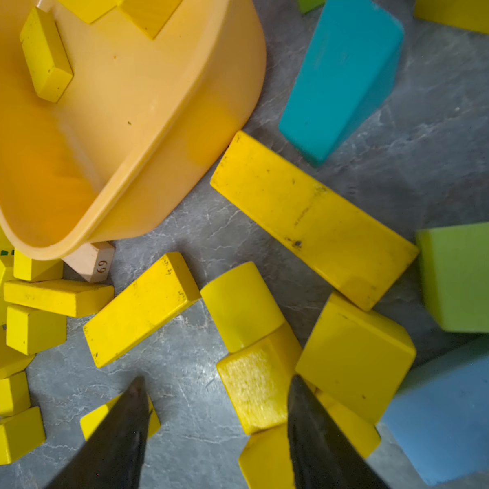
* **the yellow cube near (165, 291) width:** 1.2 inches.
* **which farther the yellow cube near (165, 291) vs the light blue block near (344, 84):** The yellow cube.
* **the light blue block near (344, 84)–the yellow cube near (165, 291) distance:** 4.8 inches.
